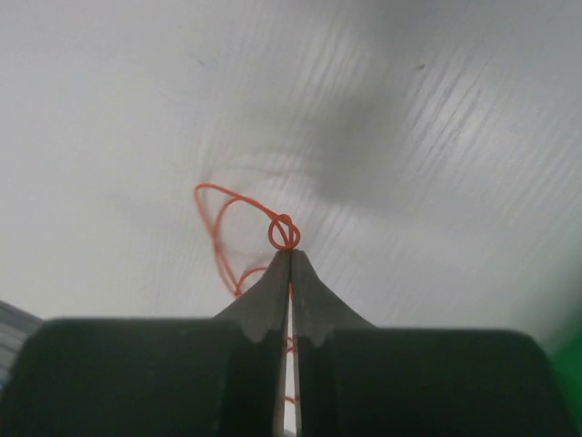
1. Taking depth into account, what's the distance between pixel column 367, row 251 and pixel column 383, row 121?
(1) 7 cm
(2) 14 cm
1
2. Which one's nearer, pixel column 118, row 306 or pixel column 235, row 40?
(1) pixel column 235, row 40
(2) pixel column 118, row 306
1
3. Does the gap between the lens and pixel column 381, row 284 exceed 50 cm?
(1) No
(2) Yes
1
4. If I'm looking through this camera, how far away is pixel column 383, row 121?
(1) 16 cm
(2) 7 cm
1
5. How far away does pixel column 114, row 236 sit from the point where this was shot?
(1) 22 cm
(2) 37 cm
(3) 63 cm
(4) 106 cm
1
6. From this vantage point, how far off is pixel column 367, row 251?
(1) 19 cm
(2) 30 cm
1
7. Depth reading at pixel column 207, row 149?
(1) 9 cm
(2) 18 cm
2
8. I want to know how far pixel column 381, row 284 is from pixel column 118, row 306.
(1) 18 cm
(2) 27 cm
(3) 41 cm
1
